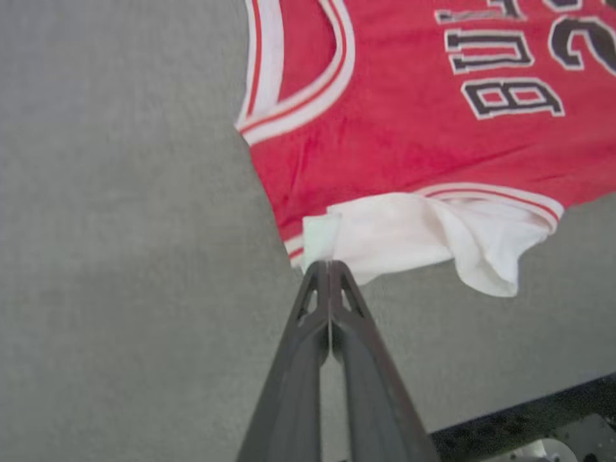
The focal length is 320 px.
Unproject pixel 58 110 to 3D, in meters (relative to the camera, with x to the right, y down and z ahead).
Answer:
(-0.183, -0.089, 0.234)

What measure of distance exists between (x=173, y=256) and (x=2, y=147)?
160mm

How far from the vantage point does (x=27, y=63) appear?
24.7 centimetres

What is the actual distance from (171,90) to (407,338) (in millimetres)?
238

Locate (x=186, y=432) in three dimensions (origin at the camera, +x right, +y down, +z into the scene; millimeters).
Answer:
(-77, 127, 204)

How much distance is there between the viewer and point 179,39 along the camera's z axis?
23.8 cm

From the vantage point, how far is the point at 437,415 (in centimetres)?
20.4

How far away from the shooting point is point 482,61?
0.206 m

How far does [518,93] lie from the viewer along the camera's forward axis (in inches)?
7.92

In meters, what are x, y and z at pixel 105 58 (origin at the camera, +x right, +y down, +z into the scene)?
(-0.154, -0.131, 0.240)

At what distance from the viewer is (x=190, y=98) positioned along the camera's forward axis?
0.226 metres

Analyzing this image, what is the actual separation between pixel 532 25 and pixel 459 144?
0.364 feet

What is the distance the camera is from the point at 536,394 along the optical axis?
0.203 m

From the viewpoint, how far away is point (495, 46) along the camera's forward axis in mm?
206

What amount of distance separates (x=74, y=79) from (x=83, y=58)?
0.064 feet

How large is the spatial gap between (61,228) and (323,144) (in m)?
0.182

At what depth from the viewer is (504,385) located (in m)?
0.204

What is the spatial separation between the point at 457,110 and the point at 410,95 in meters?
0.033
